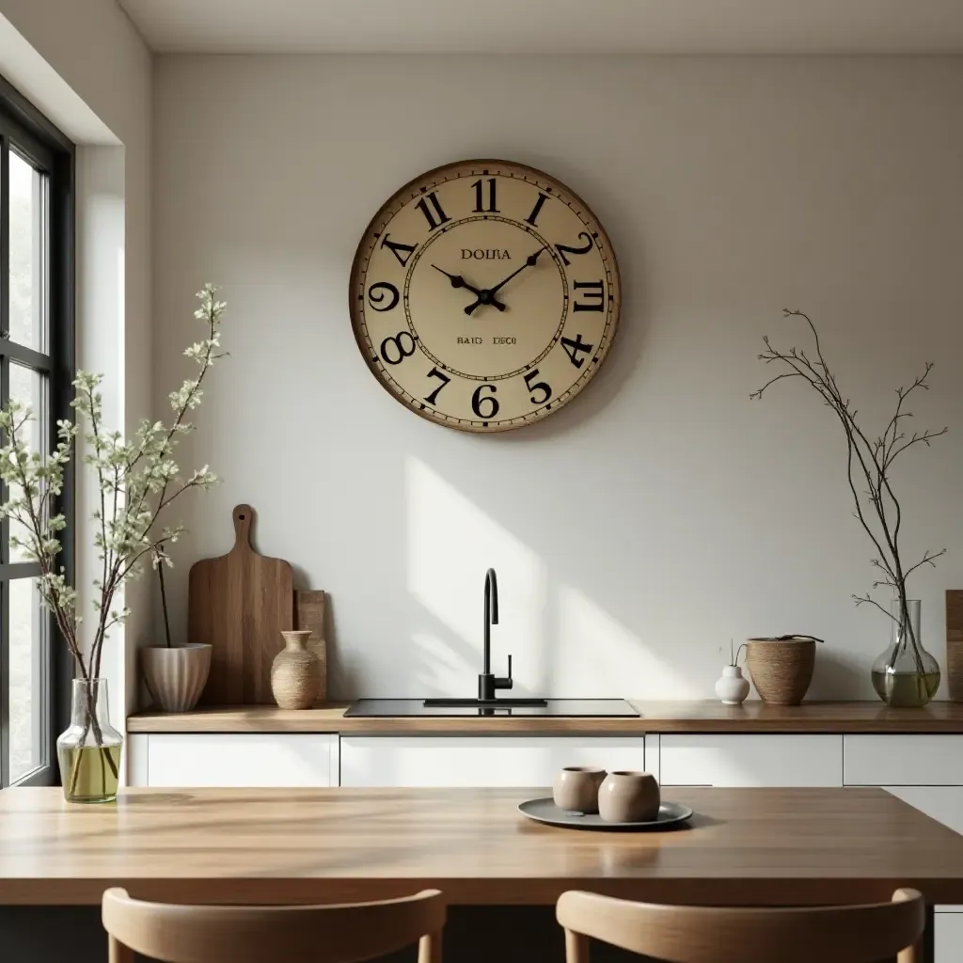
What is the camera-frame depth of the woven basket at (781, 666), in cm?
359.4
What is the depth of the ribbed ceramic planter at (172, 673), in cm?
352.7
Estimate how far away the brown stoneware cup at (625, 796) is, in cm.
201.4
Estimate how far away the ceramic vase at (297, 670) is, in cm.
357.0
